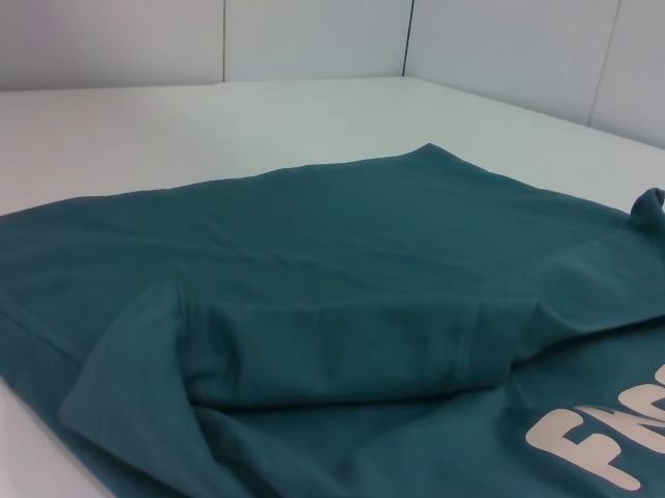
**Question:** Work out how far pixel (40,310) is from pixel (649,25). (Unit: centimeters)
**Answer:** 84.8

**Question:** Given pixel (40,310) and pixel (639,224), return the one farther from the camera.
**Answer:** pixel (639,224)

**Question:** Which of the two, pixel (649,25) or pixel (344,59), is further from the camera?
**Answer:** pixel (344,59)

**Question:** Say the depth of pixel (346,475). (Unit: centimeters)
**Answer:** 25.7

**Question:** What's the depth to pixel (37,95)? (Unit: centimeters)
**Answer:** 81.1

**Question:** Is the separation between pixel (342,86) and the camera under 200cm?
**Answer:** Yes

